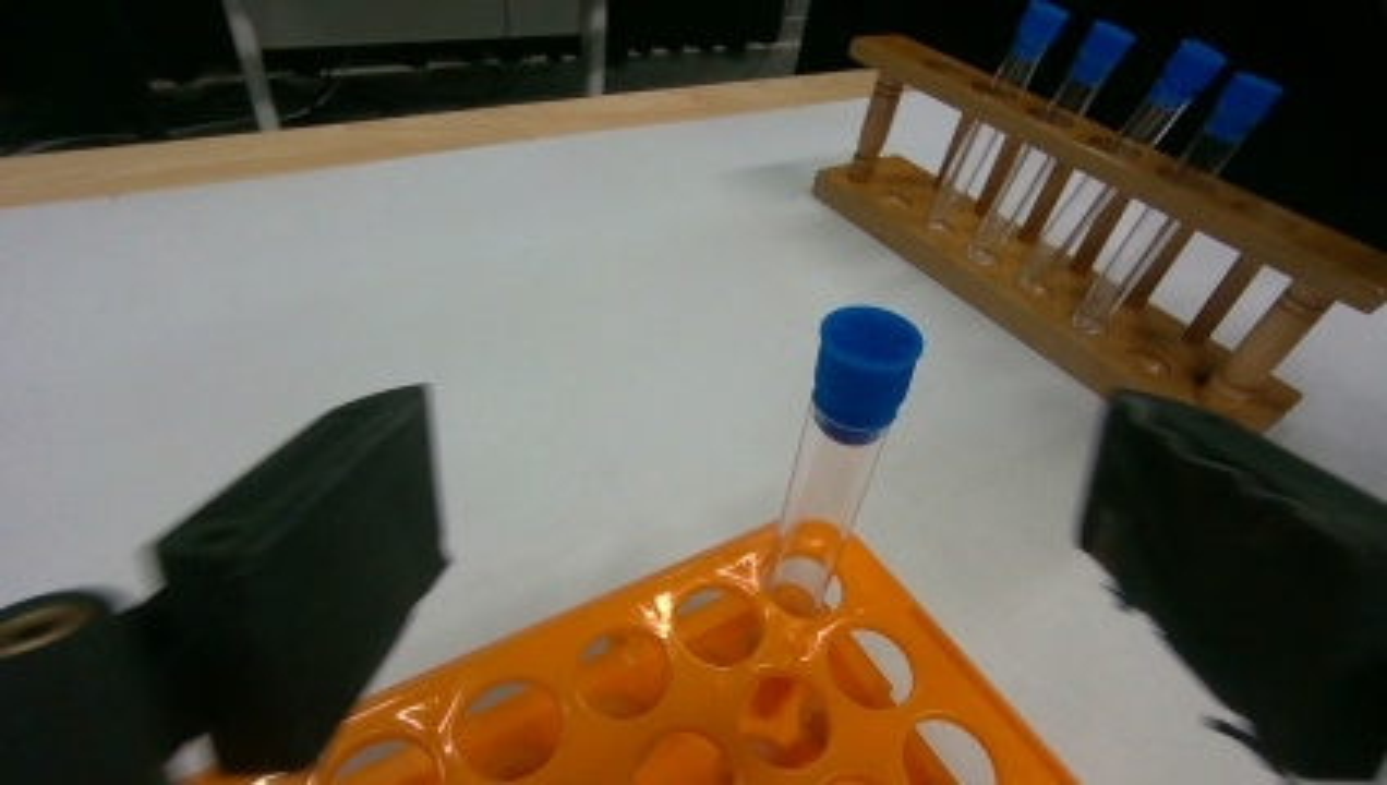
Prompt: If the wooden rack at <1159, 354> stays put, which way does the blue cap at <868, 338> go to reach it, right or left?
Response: right

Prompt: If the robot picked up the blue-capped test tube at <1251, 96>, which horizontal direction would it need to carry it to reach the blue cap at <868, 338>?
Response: left

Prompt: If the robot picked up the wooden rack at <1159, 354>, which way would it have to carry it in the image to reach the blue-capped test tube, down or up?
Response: up

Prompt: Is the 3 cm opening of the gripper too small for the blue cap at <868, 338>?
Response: No

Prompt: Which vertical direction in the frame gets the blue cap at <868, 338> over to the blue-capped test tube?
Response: up

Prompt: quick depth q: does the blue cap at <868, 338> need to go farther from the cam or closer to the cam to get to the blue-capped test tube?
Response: farther

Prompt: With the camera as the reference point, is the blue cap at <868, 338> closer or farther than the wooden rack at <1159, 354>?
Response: closer

